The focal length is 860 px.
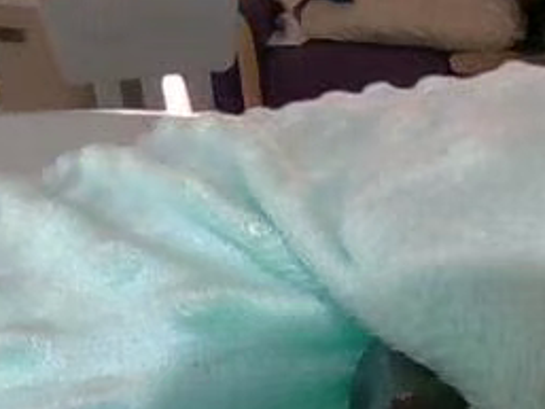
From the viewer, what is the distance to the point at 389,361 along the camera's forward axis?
0.081m

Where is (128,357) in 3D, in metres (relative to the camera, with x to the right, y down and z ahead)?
(-0.017, 0.018, 0.107)

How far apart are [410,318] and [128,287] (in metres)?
0.047

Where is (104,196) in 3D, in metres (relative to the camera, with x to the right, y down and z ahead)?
(-0.025, -0.001, 0.140)

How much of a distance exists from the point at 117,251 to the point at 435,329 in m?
0.058

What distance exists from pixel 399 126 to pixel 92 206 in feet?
0.159

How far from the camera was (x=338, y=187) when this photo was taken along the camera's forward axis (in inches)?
4.47

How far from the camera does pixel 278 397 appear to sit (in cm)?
10.0

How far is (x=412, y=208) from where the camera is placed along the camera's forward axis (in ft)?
0.323

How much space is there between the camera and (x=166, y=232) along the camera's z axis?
0.411 ft

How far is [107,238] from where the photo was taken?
0.416 feet

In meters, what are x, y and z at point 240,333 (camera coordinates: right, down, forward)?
(-0.004, 0.015, 0.105)

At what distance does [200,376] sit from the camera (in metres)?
0.103

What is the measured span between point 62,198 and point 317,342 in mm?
58

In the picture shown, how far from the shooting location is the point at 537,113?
5.00 inches

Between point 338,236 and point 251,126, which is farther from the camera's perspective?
point 251,126

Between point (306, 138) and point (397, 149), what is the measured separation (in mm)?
19

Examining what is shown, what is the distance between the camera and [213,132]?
5.51 inches
